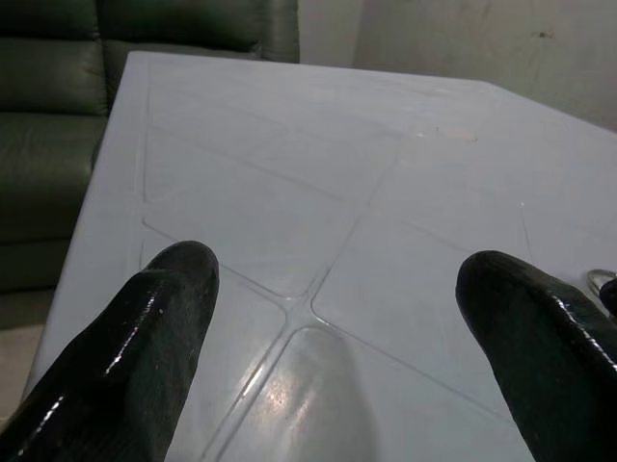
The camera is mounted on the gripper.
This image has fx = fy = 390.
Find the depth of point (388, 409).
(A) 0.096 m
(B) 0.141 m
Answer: B
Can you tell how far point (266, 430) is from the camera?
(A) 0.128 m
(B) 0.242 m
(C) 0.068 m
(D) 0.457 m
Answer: A
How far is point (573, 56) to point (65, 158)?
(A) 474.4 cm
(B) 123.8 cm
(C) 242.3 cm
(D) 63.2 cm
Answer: B
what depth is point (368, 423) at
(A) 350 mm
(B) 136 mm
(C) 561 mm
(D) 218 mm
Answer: B
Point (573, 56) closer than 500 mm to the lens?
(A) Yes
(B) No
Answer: B
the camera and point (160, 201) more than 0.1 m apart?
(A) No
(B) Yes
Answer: B
